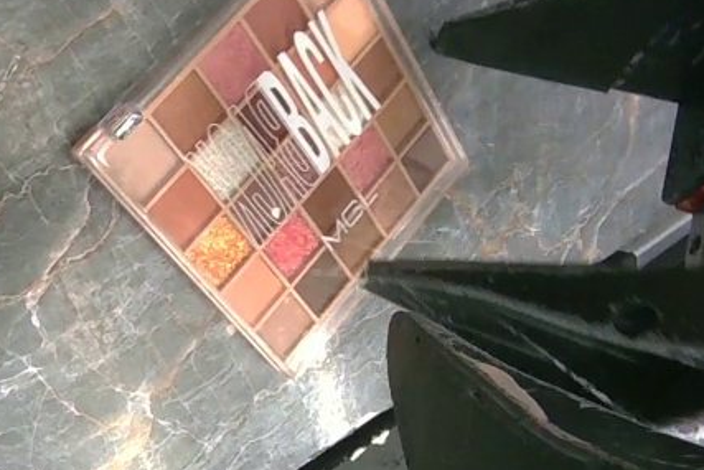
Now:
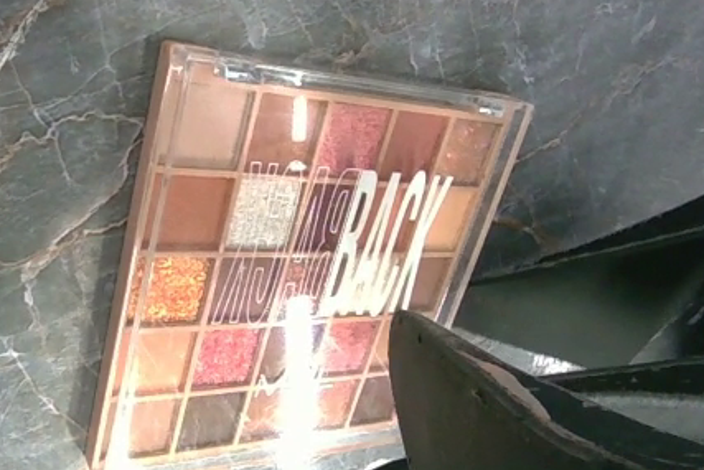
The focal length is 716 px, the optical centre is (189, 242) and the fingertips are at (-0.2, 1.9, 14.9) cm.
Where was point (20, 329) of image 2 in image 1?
[34, 347]
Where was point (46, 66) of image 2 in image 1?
[11, 140]
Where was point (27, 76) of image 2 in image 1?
out of view
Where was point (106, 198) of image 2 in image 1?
[78, 230]
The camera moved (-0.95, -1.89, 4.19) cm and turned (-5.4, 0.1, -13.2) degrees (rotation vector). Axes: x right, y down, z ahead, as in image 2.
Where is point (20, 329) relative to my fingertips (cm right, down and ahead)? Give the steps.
In image 1: (34, 347)
Lens distortion: small
Without the rotation = (34, 347) rotated by (5.4, -0.1, 13.2) degrees = (22, 242)
Disparity in y = 242 - 329 = -87 px
Pixels from centre = 242 - 242 = 0 px
Depth = (focal length × move down - pixels from centre × move ahead) / disparity = (716 × (-1.89) - 0 × 4.19) / (-87) = (-1353.24 - 0) / (-87) = -1353.24 / (-87) = 15.6 cm
Right of the camera = (x - centre x) × depth / focal length = (20 - 189) × 15.6 / 716 = -3.7 cm
Down from the camera = (y - centre y) × depth / focal length = (329 - 242) × 15.6 / 716 = 1.9 cm
Offset = (right, down, depth) - fingertips = (-3.7, 1.9, 15.6) - (-0.2, 1.9, 14.9) = (-3.5, 0.0, 0.7) cm
Between the fingers? maybe
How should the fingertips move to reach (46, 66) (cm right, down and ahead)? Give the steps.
In image 1: (11, 140)
Lens distortion: small
Without the rotation = (11, 140) rotated by (5.4, -0.1, 13.2) degrees = (42, 31)
Disparity in y = 31 - 66 = -35 px
Pixels from centre = 31 - 242 = -211 px
Depth = (focal length × move down - pixels from centre × move ahead) / disparity = (716 × (-1.89) - (-211) × 4.19) / (-35) = (-1353.24 - (-884.09)) / (-35) = -469.15 / (-35) = 13.4 cm
Right of the camera = (x - centre x) × depth / focal length = (46 - 189) × 13.4 / 716 = -2.7 cm
Down from the camera = (y - centre y) × depth / focal length = (66 - 242) × 13.4 / 716 = -3.3 cm
Offset = (right, down, depth) - fingertips = (-2.7, -3.3, 13.4) - (-0.2, 1.9, 14.9) = (-2.5, -5.2, -1.5) cm
Between the fingers? no
